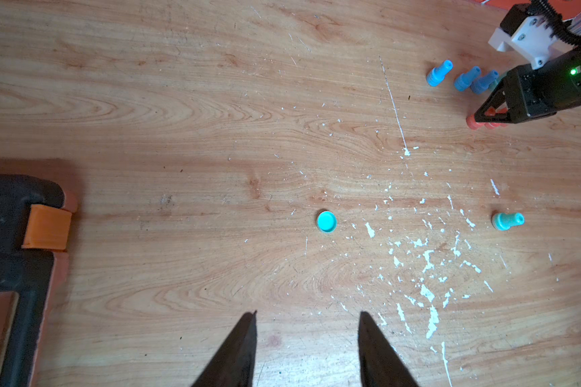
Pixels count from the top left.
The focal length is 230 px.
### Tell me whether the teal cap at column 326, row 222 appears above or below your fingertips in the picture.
Above

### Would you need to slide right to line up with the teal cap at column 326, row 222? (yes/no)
Yes

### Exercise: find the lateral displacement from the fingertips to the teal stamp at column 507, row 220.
31.3 cm right

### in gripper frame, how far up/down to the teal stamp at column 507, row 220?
10.2 cm down

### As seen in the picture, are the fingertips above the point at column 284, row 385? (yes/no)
Yes

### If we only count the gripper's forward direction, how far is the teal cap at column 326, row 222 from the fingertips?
About 18.8 cm

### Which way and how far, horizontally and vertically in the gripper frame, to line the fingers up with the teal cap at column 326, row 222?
2.9 cm right; 7.5 cm down

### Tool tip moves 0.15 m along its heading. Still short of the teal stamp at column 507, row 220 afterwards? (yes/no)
Yes

